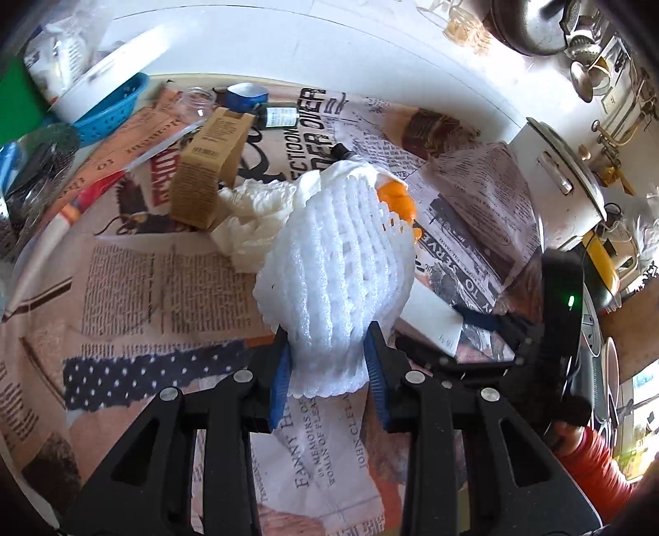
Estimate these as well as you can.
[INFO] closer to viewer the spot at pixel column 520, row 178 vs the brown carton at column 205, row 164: The brown carton at column 205, row 164
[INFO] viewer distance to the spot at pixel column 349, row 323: 10.6 cm
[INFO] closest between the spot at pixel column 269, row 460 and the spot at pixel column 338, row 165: The spot at pixel column 269, row 460
